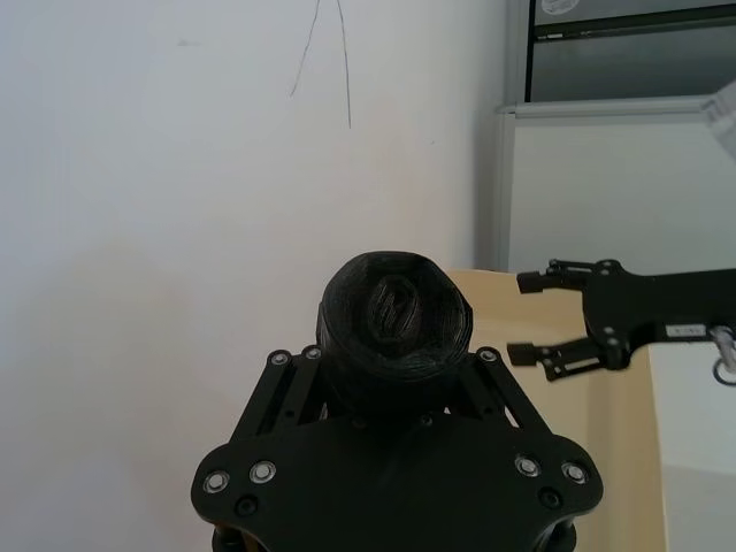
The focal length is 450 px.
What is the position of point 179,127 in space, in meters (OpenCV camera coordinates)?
(-0.102, -0.082, 0.244)

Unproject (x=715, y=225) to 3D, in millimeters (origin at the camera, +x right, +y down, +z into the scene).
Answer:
(607, -90, 779)

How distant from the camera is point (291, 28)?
0.33 meters

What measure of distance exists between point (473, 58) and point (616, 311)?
62.5cm

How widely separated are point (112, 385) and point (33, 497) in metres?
0.05

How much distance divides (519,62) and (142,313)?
984 mm

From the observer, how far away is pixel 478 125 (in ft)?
2.83

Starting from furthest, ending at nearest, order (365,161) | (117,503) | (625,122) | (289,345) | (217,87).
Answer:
(625,122)
(365,161)
(289,345)
(217,87)
(117,503)

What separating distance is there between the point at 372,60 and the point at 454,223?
0.38 m

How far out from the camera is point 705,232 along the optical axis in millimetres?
789

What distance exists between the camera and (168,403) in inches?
9.86

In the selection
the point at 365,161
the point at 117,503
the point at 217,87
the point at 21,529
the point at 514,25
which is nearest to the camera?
the point at 21,529

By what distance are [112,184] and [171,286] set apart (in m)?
0.06

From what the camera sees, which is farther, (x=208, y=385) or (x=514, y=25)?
(x=514, y=25)

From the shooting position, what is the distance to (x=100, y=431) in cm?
21.2

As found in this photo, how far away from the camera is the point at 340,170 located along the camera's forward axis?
41.6 cm

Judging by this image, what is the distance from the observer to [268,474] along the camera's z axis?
110 mm

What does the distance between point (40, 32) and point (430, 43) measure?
19.62 inches

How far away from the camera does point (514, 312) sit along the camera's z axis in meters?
0.59

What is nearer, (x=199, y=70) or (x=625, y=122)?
(x=199, y=70)

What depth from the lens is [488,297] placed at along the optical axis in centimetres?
59.7

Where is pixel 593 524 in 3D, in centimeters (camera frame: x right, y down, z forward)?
(18.1, 19.8, 35.8)
